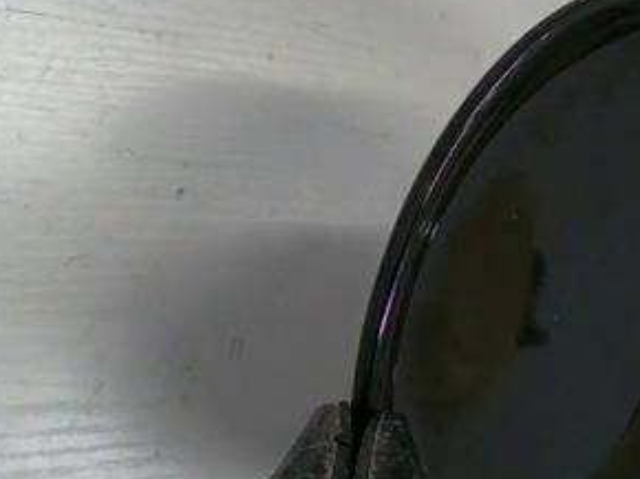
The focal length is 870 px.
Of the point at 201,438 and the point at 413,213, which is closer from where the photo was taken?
the point at 413,213

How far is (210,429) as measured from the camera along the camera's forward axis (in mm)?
238

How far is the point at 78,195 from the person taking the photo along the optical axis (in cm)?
21.8

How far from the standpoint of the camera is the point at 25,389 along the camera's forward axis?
21.3 centimetres

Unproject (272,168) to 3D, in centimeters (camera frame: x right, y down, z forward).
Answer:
(-1.3, -1.9, 24.6)

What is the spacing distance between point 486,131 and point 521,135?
0.02 meters

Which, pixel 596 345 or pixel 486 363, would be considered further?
pixel 596 345

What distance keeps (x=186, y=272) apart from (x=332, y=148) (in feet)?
0.19

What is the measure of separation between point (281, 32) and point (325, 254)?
0.207 feet

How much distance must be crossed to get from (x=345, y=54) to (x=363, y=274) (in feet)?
0.21

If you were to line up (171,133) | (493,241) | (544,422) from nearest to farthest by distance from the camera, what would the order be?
(493,241)
(544,422)
(171,133)

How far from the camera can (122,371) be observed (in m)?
0.23

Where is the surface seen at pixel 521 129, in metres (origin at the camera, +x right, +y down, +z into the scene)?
(0.040, -0.021, 0.170)

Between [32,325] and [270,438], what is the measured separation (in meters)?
0.07

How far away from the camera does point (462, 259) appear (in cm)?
17.2

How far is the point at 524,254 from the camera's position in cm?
18.4

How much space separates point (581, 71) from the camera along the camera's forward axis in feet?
0.57

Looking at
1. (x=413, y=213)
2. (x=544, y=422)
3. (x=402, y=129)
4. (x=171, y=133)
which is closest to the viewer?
(x=413, y=213)

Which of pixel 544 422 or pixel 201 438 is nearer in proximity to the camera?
pixel 544 422

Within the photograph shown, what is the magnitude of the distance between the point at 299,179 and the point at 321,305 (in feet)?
0.12

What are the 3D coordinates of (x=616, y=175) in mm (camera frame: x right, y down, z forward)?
(67, -15, 194)

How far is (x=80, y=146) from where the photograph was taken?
0.717 feet

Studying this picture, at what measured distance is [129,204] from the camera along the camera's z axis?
0.739 ft
